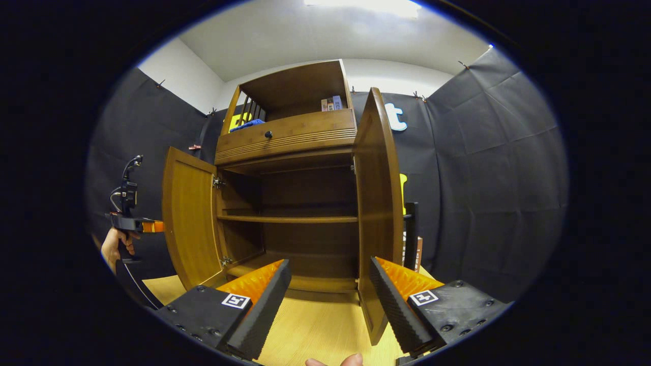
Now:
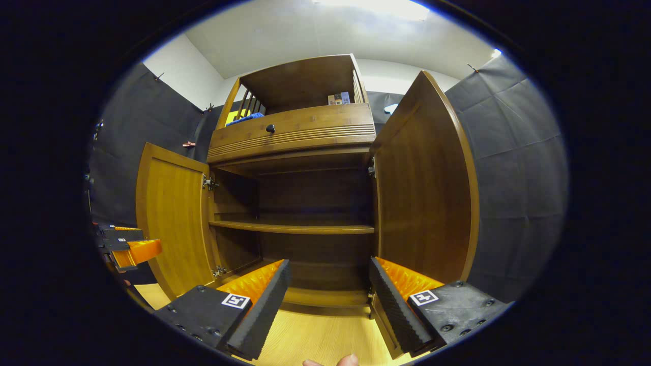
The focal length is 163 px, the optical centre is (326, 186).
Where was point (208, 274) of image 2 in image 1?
[217, 264]
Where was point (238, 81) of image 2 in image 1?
[238, 88]
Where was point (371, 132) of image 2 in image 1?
[353, 135]
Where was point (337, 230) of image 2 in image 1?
[326, 219]
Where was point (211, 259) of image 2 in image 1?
[219, 250]
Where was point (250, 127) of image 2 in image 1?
[251, 133]
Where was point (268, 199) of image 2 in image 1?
[270, 195]
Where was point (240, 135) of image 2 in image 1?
[242, 141]
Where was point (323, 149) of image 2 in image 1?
[313, 151]
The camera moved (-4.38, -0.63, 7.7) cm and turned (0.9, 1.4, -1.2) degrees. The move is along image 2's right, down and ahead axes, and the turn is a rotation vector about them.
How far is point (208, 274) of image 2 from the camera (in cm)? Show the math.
In image 1: (217, 264)
Lens distortion: too large to triangulate
Depth ~ 39.1 cm
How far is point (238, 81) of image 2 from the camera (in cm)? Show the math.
In image 1: (238, 88)
Lens distortion: too large to triangulate
Depth ~ 57.9 cm
